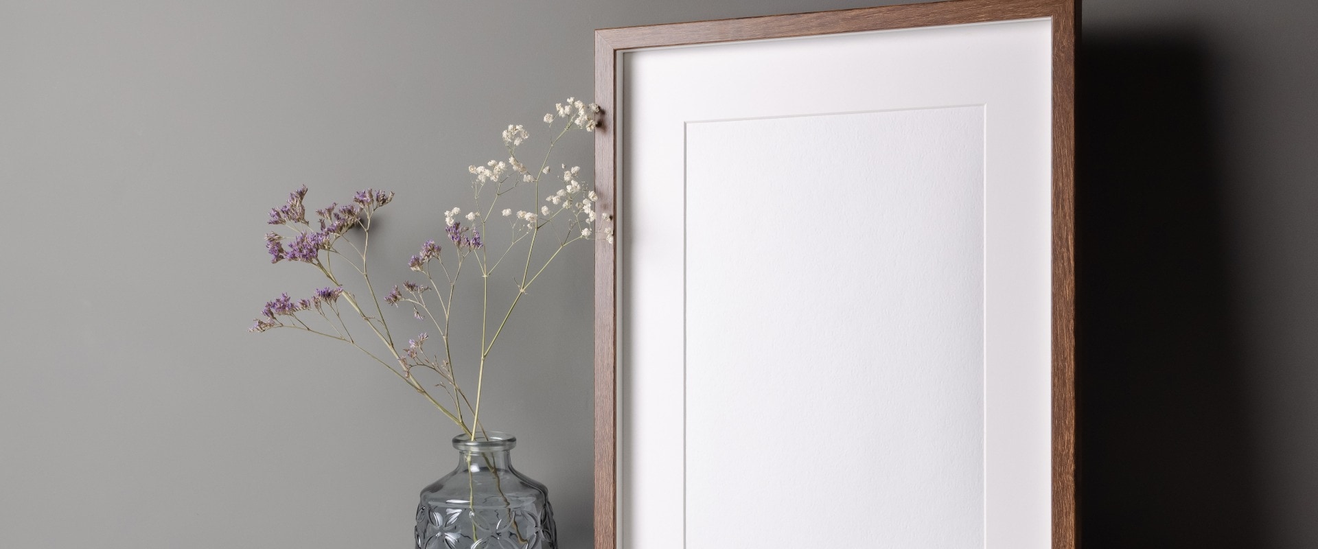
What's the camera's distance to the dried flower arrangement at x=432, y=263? around 31.2 inches
